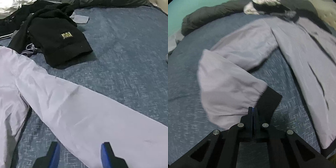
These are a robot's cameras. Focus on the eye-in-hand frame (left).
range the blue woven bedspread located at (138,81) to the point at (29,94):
280 mm
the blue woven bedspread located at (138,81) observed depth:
364 mm
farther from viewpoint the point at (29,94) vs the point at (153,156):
the point at (29,94)
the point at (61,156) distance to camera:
237 mm
